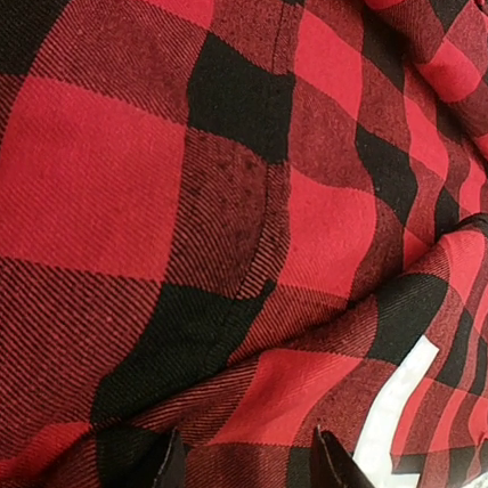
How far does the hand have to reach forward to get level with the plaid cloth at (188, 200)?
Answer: 1.9 centimeters
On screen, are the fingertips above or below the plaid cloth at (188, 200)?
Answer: Below
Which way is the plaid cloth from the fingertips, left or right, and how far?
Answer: 1.3 centimeters left
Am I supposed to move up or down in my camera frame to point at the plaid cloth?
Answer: Up
